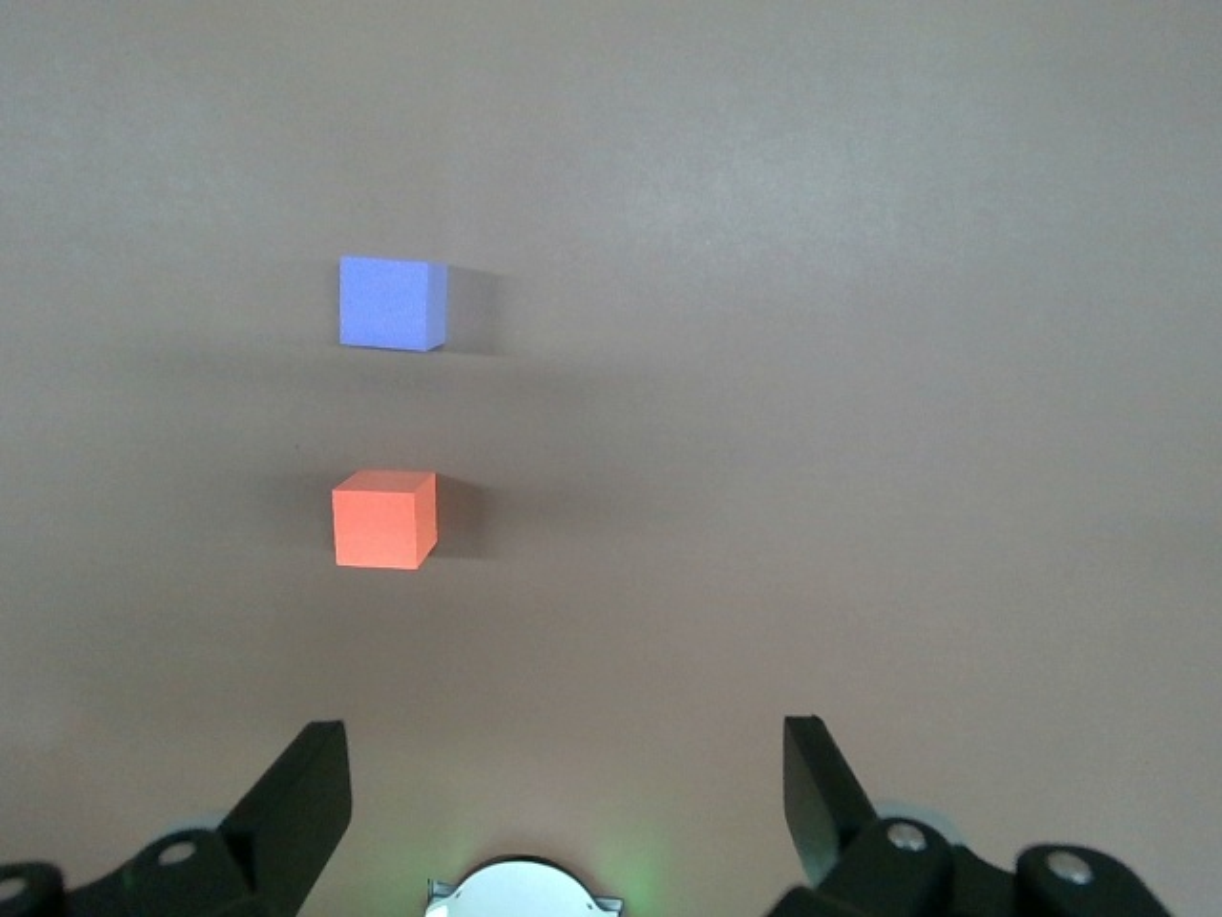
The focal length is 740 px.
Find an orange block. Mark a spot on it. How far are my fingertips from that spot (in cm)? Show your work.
Where the fingertips would meet: pixel (567, 730), depth ≈ 16.4 cm
Orange block: pixel (384, 511), depth ≈ 54.0 cm
Ahead = object depth − fingertip depth = 54.0 − 16.4 = 37.6 cm
Right of the fingertips ≈ -15.8 cm
Down from the fingertips ≈ -2.4 cm
Distance = √(ahead² + right² + down²) = √(37.6² + (-15.8)² + (-2.4)²) = 40.9 cm
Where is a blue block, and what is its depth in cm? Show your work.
Location: (392, 300)
Edges: (340, 303), (445, 303)
Apparent size = 445 − 340 = 105 px
Real size ≈ 7.2 cm
Depth = focal length × real size ÷ apparent size = 740 × 7.2 ÷ 105 = 50.7 cm
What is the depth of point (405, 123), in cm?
53.0
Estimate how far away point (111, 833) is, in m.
0.694
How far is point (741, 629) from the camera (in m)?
0.623
